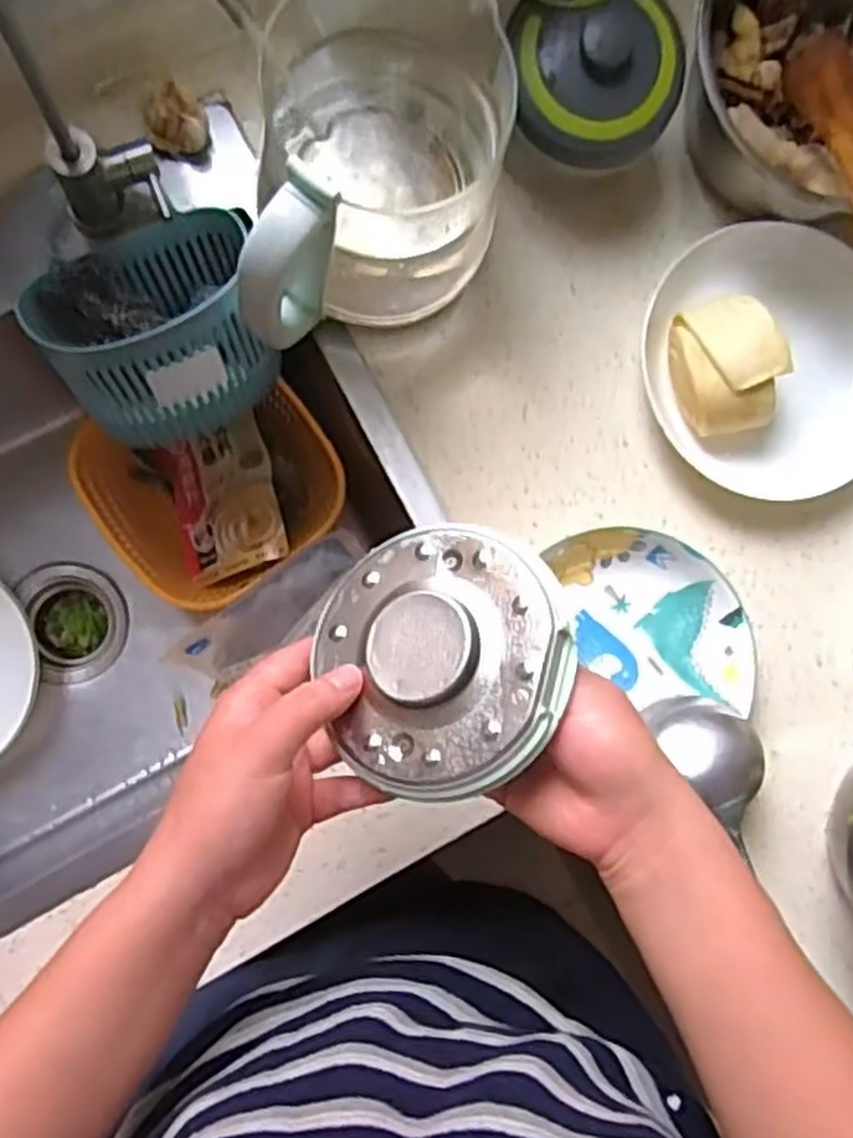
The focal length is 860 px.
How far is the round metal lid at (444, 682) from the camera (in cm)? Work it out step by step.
Endpoints: (444, 525), (444, 802)
Physical size ≈ 13.0 cm
Size in the image = 802 - 525 = 277 px
Distance = focal length · physical size / size in the image = 860 · 13.0 / 277 = 40.4 cm
